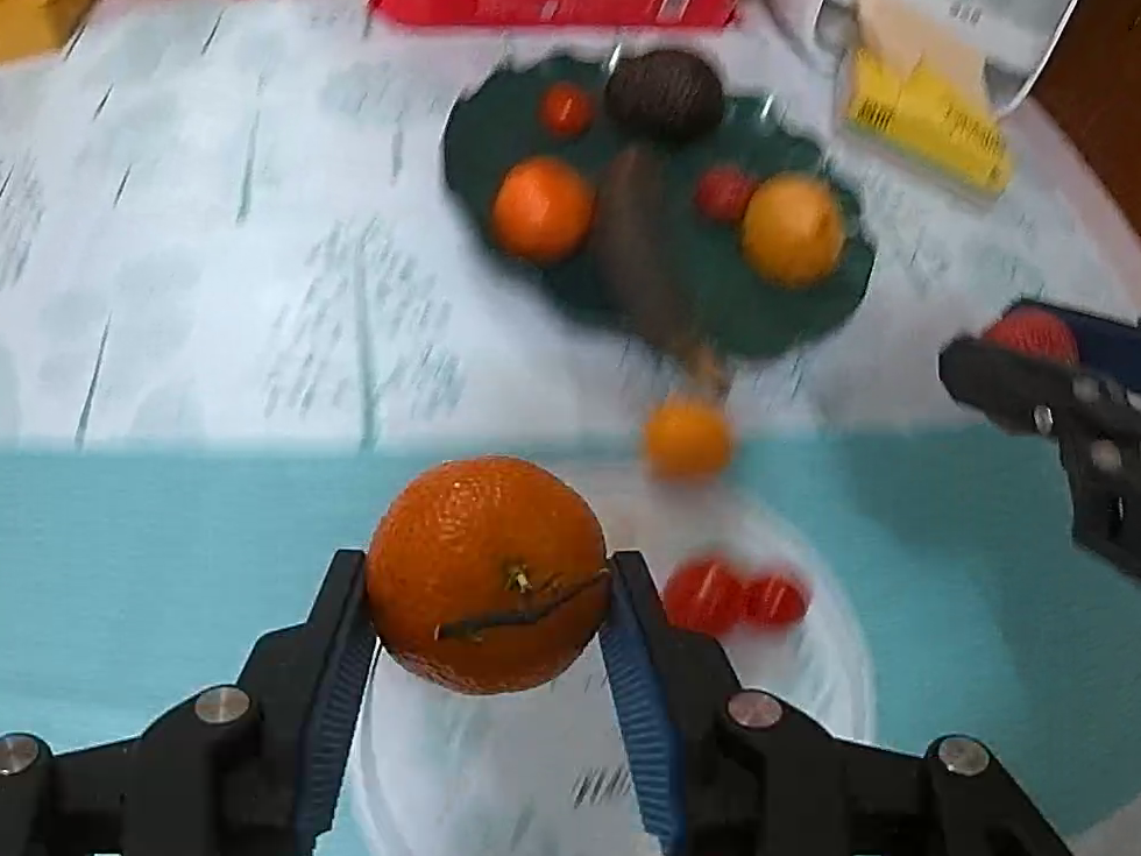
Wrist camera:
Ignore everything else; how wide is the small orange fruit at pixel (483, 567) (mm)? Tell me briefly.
The small orange fruit at pixel (483, 567): about 38 mm.
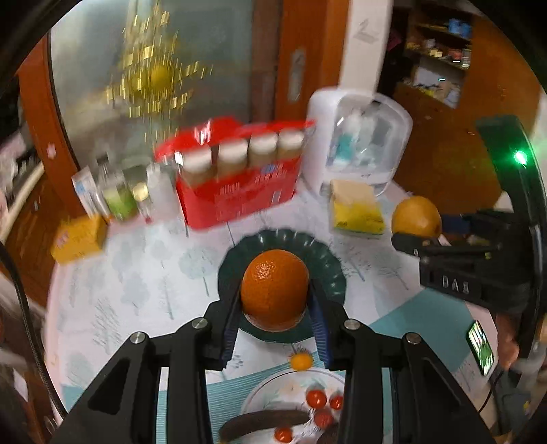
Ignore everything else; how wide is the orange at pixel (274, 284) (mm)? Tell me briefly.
The orange at pixel (274, 284): about 35 mm.
